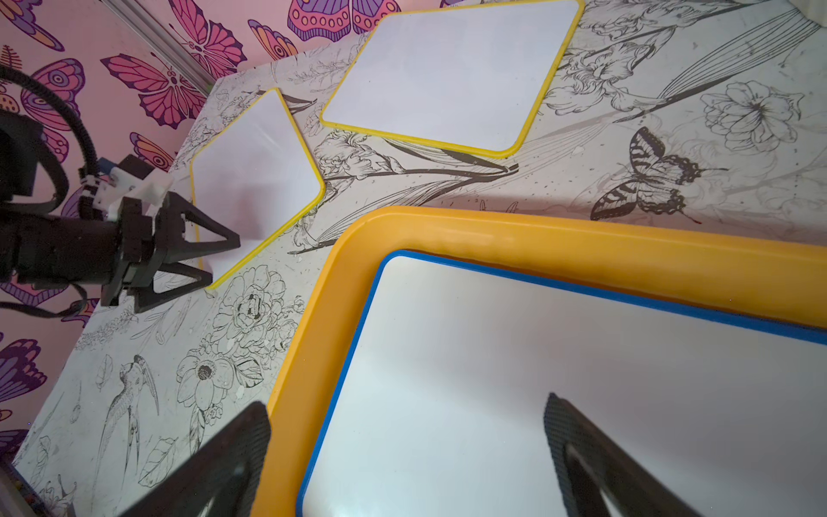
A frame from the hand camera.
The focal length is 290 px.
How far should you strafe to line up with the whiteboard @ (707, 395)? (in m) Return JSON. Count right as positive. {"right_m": 0.179}
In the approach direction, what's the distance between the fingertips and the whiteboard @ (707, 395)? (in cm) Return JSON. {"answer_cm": 5.9}
